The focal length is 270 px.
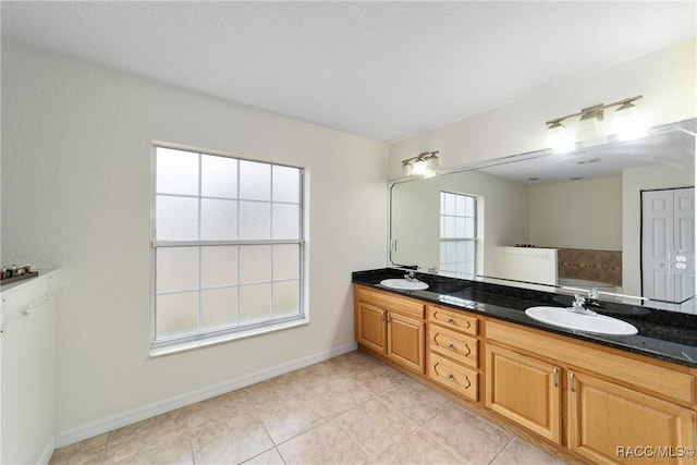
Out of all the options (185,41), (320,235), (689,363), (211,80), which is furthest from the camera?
(320,235)

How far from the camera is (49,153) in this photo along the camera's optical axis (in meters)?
1.63

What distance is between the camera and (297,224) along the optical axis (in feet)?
9.00

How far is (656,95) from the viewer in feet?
5.15

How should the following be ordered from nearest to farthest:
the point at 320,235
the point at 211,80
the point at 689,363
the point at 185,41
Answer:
the point at 689,363 < the point at 185,41 < the point at 211,80 < the point at 320,235

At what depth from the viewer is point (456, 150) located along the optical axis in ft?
8.48

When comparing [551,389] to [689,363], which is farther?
[551,389]

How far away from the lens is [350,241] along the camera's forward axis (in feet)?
9.78

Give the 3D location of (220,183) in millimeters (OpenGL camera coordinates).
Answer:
(-1089, 417, -2307)

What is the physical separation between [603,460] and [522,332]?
0.66 m

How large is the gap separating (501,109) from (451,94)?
1.62ft

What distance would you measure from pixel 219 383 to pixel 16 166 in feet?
6.33

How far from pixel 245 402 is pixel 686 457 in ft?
8.13

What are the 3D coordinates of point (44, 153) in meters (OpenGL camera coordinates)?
(-1.82, 0.47, -1.62)

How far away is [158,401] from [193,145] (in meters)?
1.90

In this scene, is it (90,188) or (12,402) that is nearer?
(12,402)

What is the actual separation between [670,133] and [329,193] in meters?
2.41

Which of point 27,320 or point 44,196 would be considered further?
point 44,196

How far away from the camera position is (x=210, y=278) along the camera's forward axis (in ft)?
7.41

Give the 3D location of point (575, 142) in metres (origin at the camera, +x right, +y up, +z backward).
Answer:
(1.55, 0.62, -1.86)

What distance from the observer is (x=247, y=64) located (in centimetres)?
175

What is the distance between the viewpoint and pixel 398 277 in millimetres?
3223

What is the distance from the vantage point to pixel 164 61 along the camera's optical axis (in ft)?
5.62
